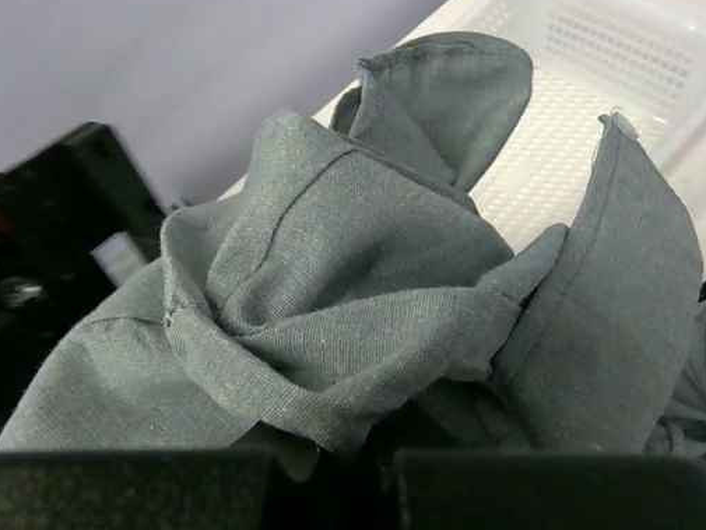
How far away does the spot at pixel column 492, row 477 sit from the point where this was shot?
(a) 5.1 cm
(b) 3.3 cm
(b)
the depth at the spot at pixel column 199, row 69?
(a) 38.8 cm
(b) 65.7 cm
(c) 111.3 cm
(b)
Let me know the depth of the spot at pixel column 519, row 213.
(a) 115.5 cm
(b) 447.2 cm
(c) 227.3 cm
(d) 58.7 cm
(d)
